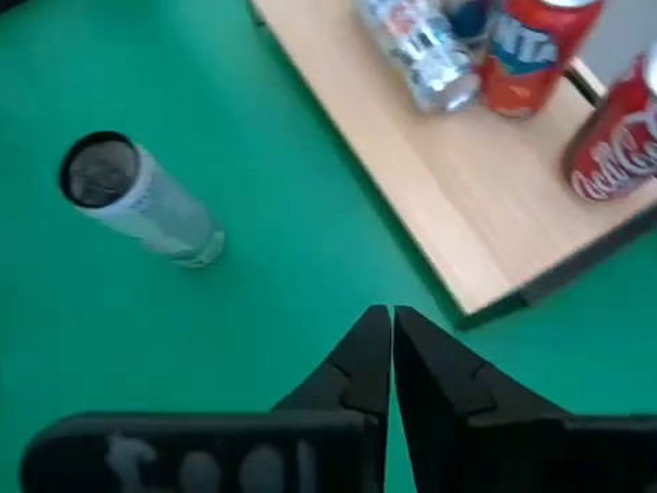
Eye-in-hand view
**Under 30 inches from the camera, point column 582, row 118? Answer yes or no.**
Yes.

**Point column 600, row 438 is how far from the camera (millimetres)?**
Somewhere near 32 millimetres.

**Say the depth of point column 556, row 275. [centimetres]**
20.4 centimetres.

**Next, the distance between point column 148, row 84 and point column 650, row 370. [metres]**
The distance is about 0.560 metres.

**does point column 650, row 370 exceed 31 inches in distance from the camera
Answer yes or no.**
No.

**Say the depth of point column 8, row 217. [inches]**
It's 18.4 inches away.

